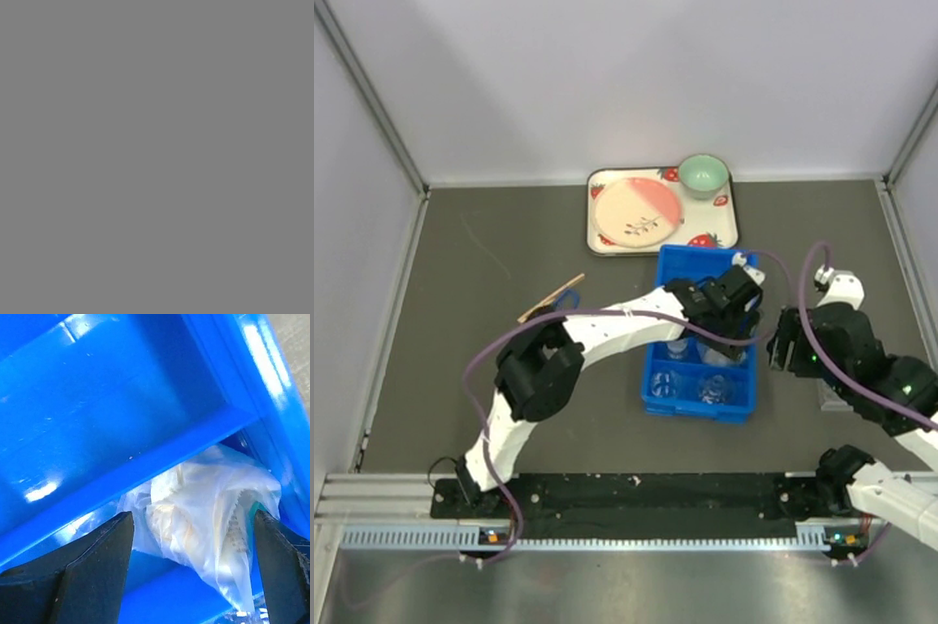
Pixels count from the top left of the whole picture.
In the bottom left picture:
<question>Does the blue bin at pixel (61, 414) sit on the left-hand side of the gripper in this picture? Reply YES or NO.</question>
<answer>YES</answer>
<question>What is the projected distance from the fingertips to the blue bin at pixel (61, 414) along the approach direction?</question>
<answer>5.5 centimetres</answer>
